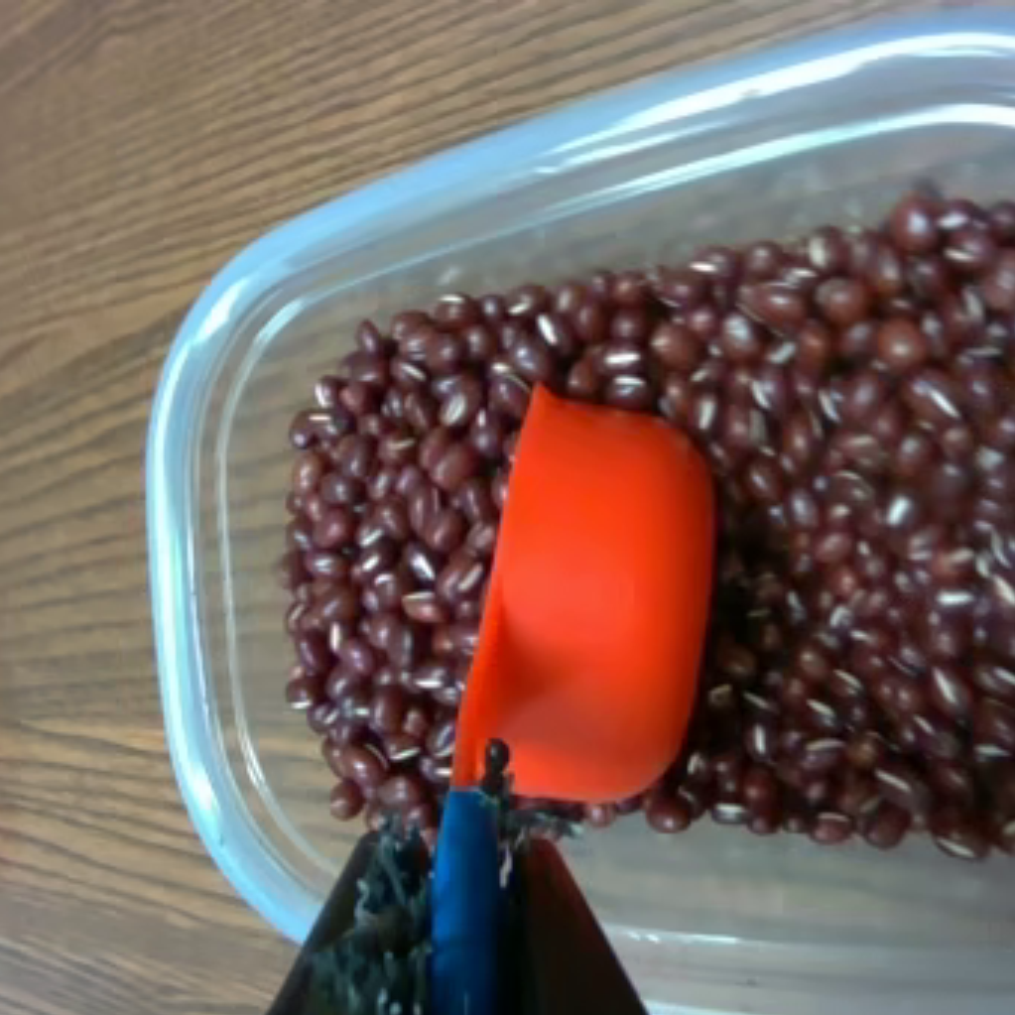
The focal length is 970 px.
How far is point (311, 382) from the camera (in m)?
0.164
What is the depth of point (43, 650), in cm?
29.6
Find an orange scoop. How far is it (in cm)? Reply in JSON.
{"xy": [593, 626], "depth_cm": 12.7}
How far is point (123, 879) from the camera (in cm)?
27.9
